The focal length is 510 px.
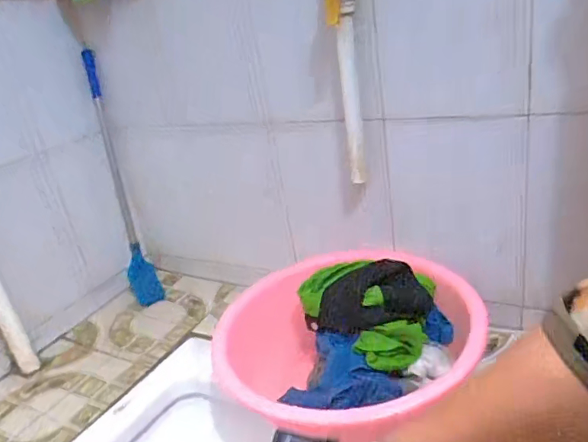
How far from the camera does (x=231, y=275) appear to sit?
44.60 inches

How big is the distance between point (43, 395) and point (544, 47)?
3.042 feet

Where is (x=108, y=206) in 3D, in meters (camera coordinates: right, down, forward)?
(-0.402, -0.031, 1.098)

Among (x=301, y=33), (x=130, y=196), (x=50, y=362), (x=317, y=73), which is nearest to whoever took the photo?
(x=301, y=33)

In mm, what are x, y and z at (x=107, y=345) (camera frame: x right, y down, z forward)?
(-366, 244, 991)

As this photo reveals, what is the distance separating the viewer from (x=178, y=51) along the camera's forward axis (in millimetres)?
913

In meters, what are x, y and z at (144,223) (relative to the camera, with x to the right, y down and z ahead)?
(-0.332, 0.006, 1.124)

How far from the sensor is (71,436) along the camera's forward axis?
0.76 meters

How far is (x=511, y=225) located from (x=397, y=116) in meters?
0.32

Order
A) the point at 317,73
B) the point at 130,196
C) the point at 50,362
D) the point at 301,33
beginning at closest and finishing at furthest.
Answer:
the point at 301,33 → the point at 317,73 → the point at 50,362 → the point at 130,196

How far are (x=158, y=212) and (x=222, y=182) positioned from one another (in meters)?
0.18

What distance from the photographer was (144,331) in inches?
39.32

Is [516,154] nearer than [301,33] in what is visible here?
No

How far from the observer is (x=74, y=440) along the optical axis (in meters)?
0.74

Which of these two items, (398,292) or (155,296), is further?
(155,296)

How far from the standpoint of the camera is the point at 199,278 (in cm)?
118.1

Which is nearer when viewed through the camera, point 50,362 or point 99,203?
point 50,362

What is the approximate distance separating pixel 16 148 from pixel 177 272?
42.7 cm

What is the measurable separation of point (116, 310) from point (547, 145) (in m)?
0.88

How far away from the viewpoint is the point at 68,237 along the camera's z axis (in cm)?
110.9

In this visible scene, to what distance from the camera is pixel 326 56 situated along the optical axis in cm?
69.6

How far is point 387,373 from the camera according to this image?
26.99 inches

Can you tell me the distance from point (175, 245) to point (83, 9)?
0.51 meters
